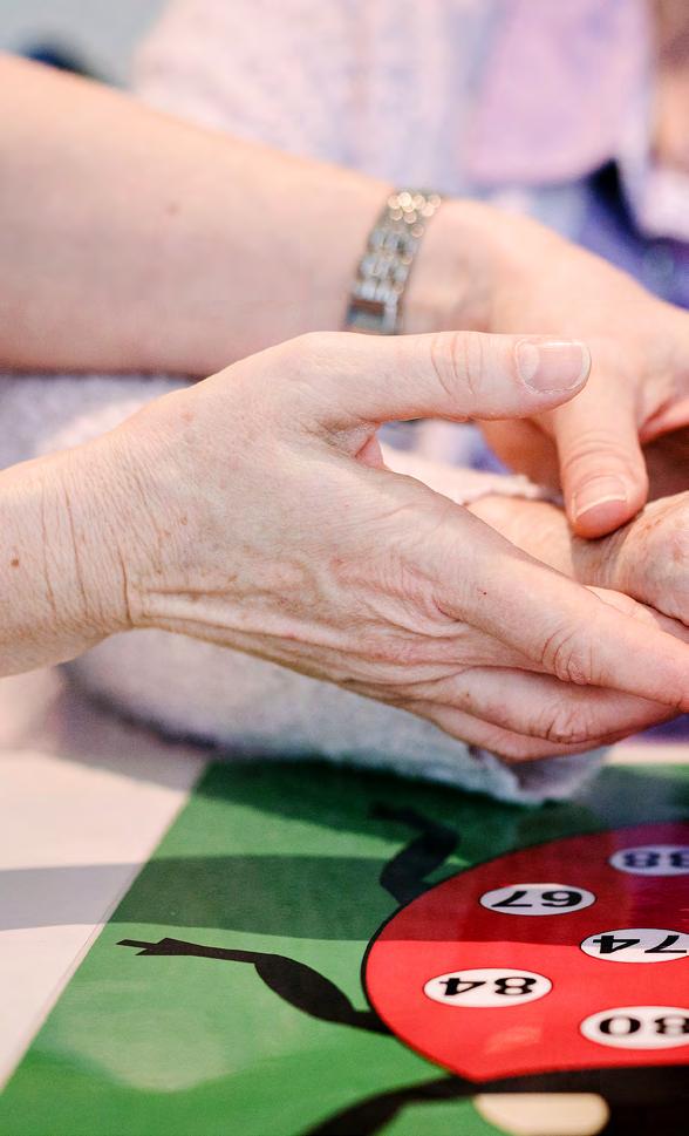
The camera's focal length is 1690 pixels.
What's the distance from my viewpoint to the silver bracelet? 21.3 in
